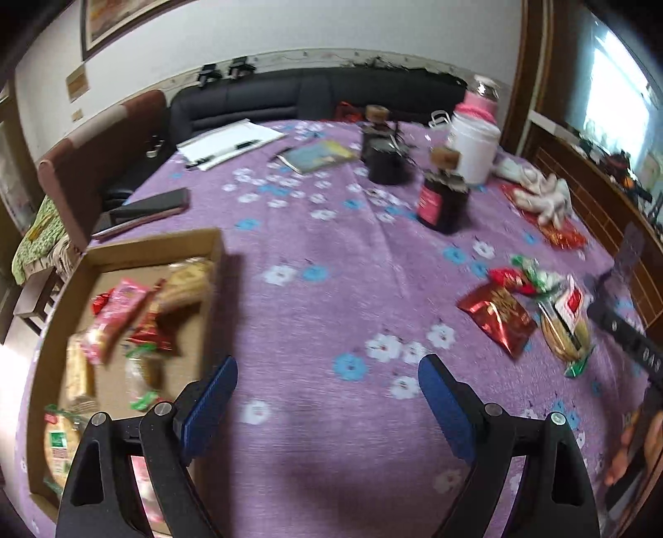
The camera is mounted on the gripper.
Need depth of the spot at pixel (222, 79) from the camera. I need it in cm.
Roughly 102.0 centimeters.
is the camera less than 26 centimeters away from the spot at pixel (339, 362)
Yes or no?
Yes
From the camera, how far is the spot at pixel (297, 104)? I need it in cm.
It's 107.5 centimeters away.
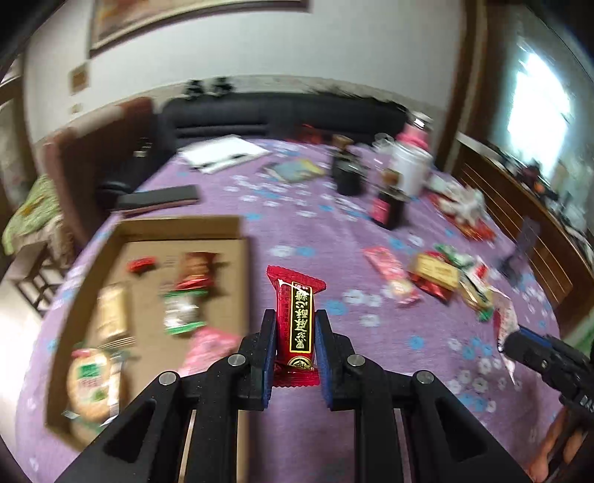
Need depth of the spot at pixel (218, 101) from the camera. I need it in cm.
Roughly 116.7 centimeters.
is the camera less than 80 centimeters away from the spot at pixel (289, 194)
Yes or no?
Yes
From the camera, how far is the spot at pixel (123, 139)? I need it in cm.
It's 101.5 centimeters away.
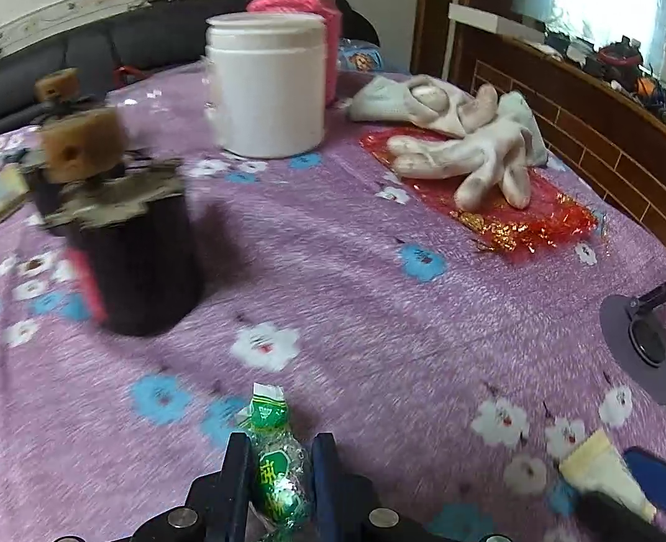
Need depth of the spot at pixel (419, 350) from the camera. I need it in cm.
Roughly 16.0 centimeters.
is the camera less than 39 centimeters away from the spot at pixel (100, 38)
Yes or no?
No
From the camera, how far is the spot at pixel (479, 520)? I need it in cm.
It's 11.0 centimeters away.
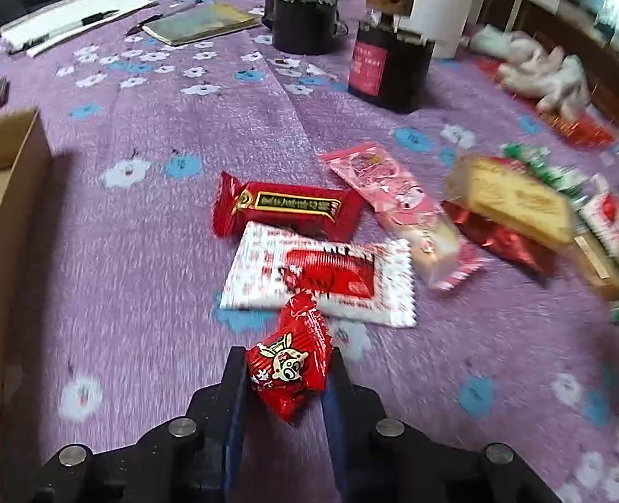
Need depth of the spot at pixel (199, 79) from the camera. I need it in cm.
Roughly 25.0 centimeters.
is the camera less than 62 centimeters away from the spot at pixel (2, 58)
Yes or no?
Yes
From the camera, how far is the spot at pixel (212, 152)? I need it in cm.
It's 19.7 centimeters away.
